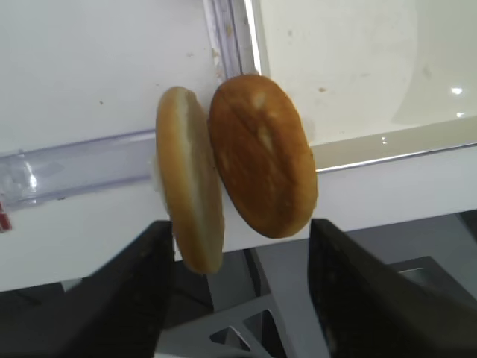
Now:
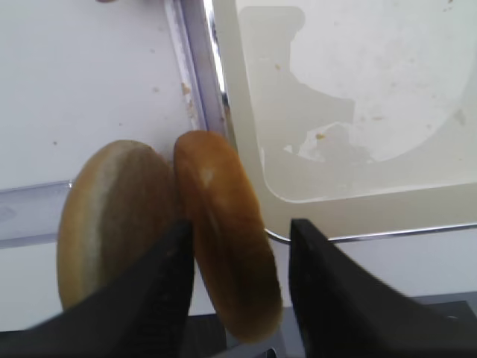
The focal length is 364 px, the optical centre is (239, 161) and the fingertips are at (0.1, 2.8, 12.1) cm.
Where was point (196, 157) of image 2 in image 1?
[247, 89]
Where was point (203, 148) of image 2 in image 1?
[251, 82]
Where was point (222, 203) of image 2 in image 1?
[275, 116]
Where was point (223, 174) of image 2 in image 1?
[272, 97]
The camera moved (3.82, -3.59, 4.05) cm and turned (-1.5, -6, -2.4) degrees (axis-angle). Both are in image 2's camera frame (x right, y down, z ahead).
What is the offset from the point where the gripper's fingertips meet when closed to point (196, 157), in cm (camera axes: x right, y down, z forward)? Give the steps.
Same point in image 1: (247, 89)
Lens distortion: small
Without the rotation = (247, 89) rotated by (1.5, 6, 2.4) degrees = (289, 80)
Parallax in x = 289 - 196 = 93 px
Pixels from centre = 289 - 239 = 50 px
Depth = (focal length × move right - pixels from centre × move ahead) / parallax = (364 × 3.82 - 50 × 4.05) / 93 = (1390.48 - 202.5) / 93 = 1187.98 / 93 = 12.8 cm
Right of the camera = (x - centre x) × depth / focal length = (196 - 239) × 12.8 / 364 = -1.5 cm
Down from the camera = (y - centre y) × depth / focal length = (157 - 161) × 12.8 / 364 = -0.1 cm
Offset = (right, down, depth) - fingertips = (-1.5, -0.1, 12.8) - (0.1, 2.8, 12.1) = (-1.6, -2.9, 0.7) cm
Would the fingertips close on that exact spot? no
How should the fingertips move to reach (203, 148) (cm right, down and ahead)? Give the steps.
Same point in image 1: (251, 82)
Lens distortion: small
Without the rotation = (251, 82) rotated by (1.5, 6, 2.4) degrees = (293, 73)
Parallax in x = 293 - 203 = 90 px
Pixels from centre = 293 - 239 = 54 px
Depth = (focal length × move right - pixels from centre × move ahead) / parallax = (364 × 3.82 - 54 × 4.05) / 90 = (1390.48 - 218.7) / 90 = 1171.78 / 90 = 13.0 cm
Right of the camera = (x - centre x) × depth / focal length = (203 - 239) × 13.0 / 364 = -1.3 cm
Down from the camera = (y - centre y) × depth / focal length = (148 - 161) × 13.0 / 364 = -0.5 cm
Offset = (right, down, depth) - fingertips = (-1.3, -0.5, 13.0) - (0.1, 2.8, 12.1) = (-1.4, -3.3, 0.9) cm
Would the fingertips close on that exact spot? no
